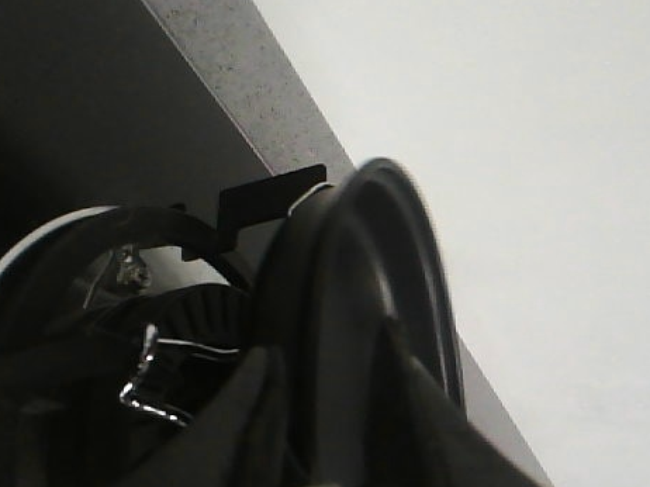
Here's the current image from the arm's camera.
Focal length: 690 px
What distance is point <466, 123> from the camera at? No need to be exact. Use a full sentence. Point <466, 123> is at a depth of 0.46m.
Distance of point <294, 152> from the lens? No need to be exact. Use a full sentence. From the viewpoint of this photo, point <294, 152> is 0.42m away.
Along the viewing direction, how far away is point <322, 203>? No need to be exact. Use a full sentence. From the viewpoint of this photo, point <322, 203> is 0.20m away.
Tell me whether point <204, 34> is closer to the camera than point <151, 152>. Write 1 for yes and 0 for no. 0
